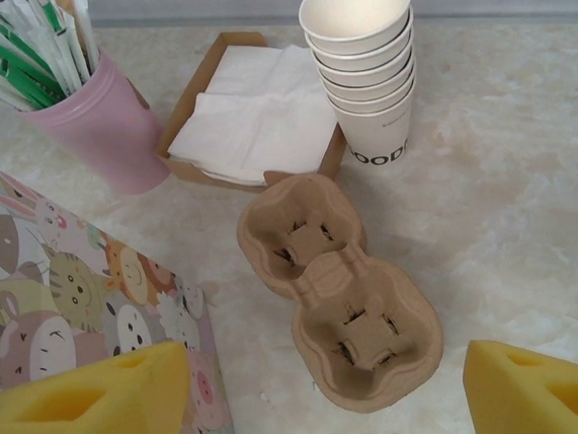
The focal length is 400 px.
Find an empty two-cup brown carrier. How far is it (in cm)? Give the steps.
Position in the image: (344, 308)
Edges: (274, 183), (405, 395)
Apparent size = √((405 − 274)² + (395 − 183)²) = 249 px
Actual size ≈ 21.8 cm
Depth = focal length × actual size / apparent size = 400 × 21.8 / 249 = 35.0 cm
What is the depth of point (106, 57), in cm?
41.6
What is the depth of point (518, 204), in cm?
40.4
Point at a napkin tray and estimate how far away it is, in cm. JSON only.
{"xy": [254, 115], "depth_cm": 47.4}
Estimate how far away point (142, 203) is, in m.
0.51
